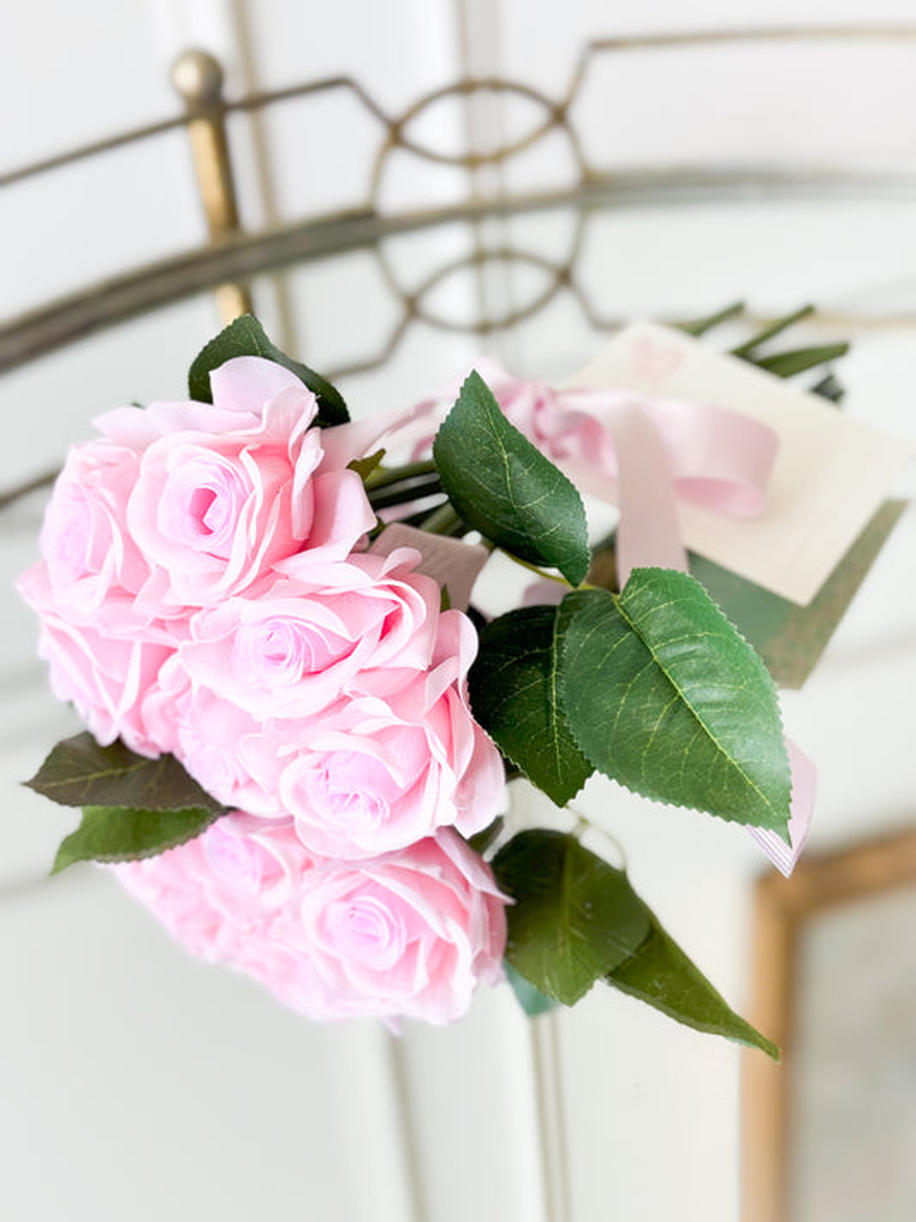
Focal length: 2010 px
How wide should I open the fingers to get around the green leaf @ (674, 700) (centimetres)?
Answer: 5.3 cm.
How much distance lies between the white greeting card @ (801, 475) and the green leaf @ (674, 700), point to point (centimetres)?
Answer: 24.0 cm.
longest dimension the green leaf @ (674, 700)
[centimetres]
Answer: 8.8 cm.
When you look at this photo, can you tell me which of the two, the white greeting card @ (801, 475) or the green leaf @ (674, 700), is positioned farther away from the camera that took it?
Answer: The white greeting card.
